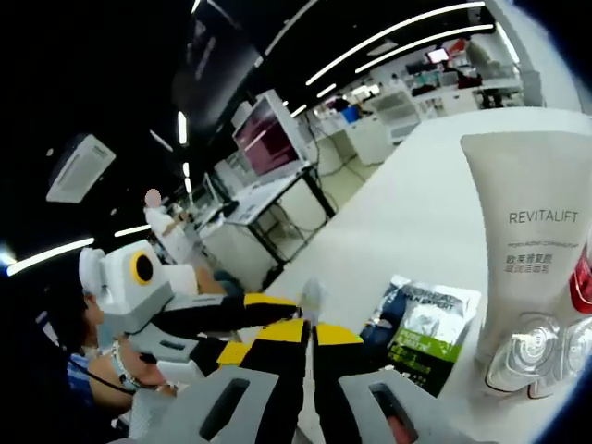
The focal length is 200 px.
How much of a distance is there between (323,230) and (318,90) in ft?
15.999

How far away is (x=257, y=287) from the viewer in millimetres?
1906

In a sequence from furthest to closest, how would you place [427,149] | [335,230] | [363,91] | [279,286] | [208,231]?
[363,91]
[208,231]
[427,149]
[335,230]
[279,286]

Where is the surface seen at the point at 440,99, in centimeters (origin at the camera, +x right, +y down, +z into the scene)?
(147.9, -145.3, 141.9)

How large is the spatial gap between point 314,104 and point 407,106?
3416mm

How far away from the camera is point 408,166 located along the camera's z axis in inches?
19.10

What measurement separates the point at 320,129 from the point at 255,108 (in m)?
2.868

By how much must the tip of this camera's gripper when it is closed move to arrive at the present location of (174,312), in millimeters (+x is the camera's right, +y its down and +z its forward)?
(-132, 19, 9)

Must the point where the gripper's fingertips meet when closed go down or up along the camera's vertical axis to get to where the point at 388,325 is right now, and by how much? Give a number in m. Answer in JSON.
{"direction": "down", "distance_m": 0.052}

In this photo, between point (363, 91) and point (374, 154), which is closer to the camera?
point (374, 154)

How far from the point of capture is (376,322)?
0.664 feet

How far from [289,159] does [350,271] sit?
0.404m

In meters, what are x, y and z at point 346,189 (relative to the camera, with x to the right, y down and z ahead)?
(0.563, -0.593, 2.734)

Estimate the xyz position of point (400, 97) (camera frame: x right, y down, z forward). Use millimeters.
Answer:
(848, -1215, 1337)

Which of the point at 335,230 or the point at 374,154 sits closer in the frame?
the point at 335,230

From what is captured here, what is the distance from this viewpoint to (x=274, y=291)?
386 millimetres

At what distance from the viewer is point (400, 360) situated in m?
0.148

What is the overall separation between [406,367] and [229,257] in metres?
1.804

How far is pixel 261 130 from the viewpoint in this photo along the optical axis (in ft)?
1.871

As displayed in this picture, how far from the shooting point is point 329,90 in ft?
12.887

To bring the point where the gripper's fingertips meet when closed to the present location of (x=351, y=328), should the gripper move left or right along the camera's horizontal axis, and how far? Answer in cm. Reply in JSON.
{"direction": "right", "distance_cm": 4.4}

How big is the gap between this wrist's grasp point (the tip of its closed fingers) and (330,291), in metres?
0.175

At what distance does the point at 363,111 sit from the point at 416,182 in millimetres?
2674

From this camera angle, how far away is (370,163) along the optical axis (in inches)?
113.17

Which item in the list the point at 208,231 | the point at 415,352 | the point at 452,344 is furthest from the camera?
the point at 208,231

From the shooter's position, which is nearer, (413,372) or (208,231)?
(413,372)

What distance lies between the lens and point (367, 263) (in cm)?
29.9
